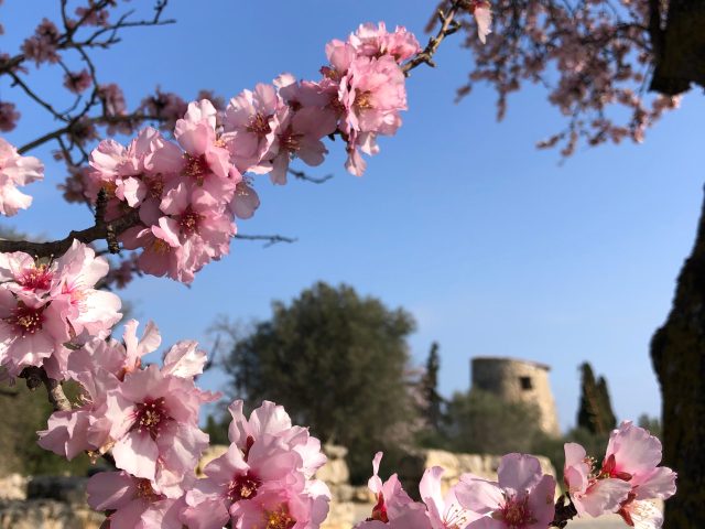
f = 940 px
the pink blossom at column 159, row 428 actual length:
44 mm
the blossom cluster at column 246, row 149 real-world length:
146 mm
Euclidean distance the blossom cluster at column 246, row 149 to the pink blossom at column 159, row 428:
124 mm
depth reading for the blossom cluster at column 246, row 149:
389 mm
